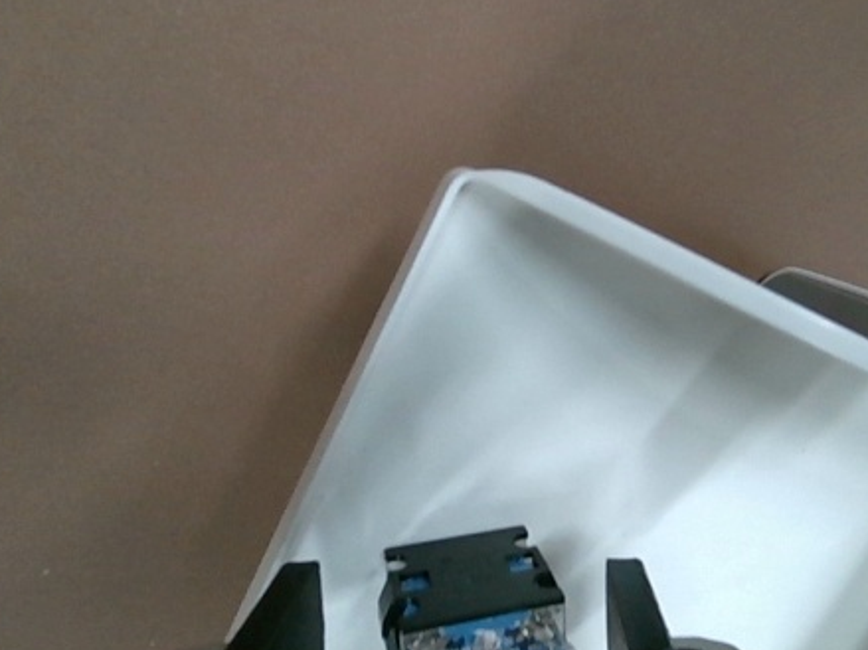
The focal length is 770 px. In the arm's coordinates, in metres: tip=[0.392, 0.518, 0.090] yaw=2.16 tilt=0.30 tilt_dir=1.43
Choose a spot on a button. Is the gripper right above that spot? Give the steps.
Button: pixel (469, 631)
Where the gripper would land: (462, 593)
Gap right in the image ≈ -0.001 m
Gap up in the image ≈ 0.001 m
Image right, in the arm's axes = (cos(yaw), sin(yaw)) = (cos(2.16), sin(2.16)) = (-0.556, 0.831)
Image up, in the arm's axes = (-sin(yaw), cos(yaw)) = (-0.831, -0.556)
Move = gap right × image right + gap up × image up = -0.001 × (-0.556, 0.831) + 0.001 × (-0.831, -0.556) = (0.000, -0.001) m
New position = tip + move = (0.392, 0.518) + (0.000, -0.001) = (0.392, 0.517) m
Length of the move = √(0.000² + (-0.001)²) = 0.001 m
Lined up (within 0.02 m)? 0.001 < 0.02, so yes
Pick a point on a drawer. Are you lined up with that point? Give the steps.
Drawer: pixel (392, 334)
Where the gripper would land: (462, 593)
Gap right in the image ≈ -0.010 m
Gap up in the image ≈ 0.054 m
Image right, in the arm's axes = (cos(yaw), sin(yaw)) = (cos(2.16), sin(2.16)) = (-0.556, 0.831)
Image up, in the arm's axes = (-sin(yaw), cos(yaw)) = (-0.831, -0.556)
Move = gap right × image right + gap up × image up = -0.010 × (-0.556, 0.831) + 0.054 × (-0.831, -0.556) = (-0.039, -0.038) m
New position = tip + move = (0.392, 0.518) + (-0.039, -0.038) = (0.353, 0.480) m
Length of the move = √((-0.039)² + (-0.038)²) = 0.054 m
Lined up (within 0.02 m)? 0.054 ≥ 0.02, so no
